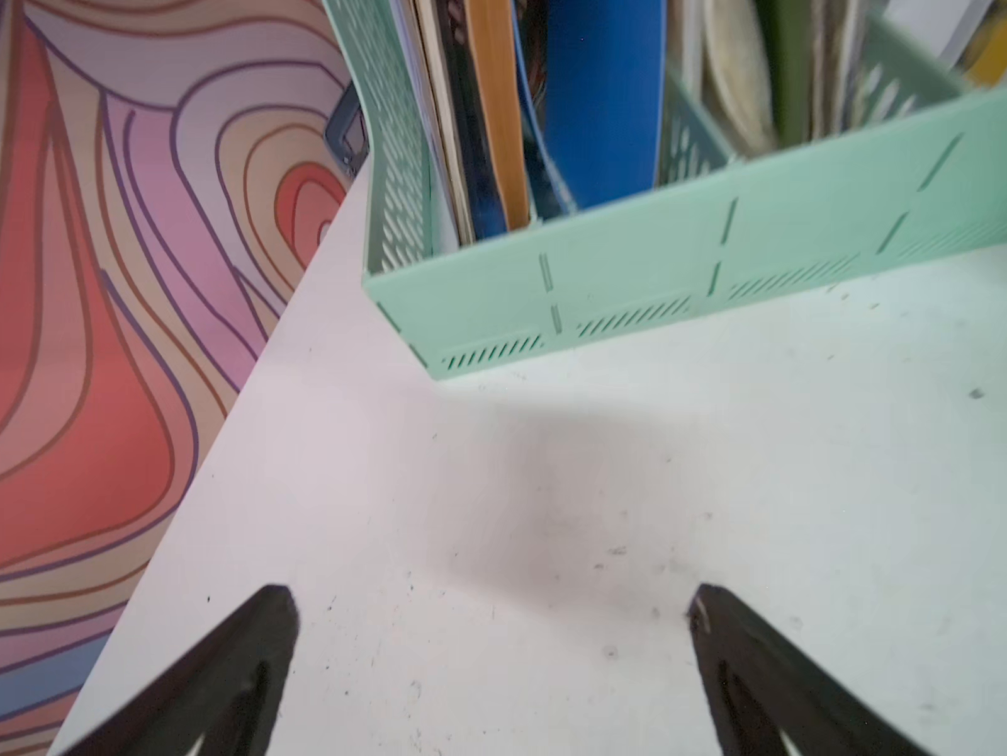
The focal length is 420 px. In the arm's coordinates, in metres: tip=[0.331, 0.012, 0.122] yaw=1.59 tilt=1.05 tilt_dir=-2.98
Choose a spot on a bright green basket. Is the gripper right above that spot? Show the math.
Bright green basket: pixel (951, 179)
Spot straight below the gripper: (552, 633)
Gap right in the image ≈ 0.187 m
Gap up in the image ≈ 0.146 m
Image right, in the arm's axes = (cos(yaw), sin(yaw)) = (cos(1.59), sin(1.59)) = (-0.019, 1.000)
Image up, in the arm's axes = (-sin(yaw), cos(yaw)) = (-1.000, -0.019)
Move = gap right × image right + gap up × image up = 0.187 × (-0.019, 1.000) + 0.146 × (-1.000, -0.019) = (-0.150, 0.184) m
Goal = tip + move = (0.331, 0.012) + (-0.150, 0.184) = (0.181, 0.196) m
Distance to move = √((-0.150)² + 0.184²) = 0.237 m
Lined up (within 0.02 m)? 0.237 ≥ 0.02, so no
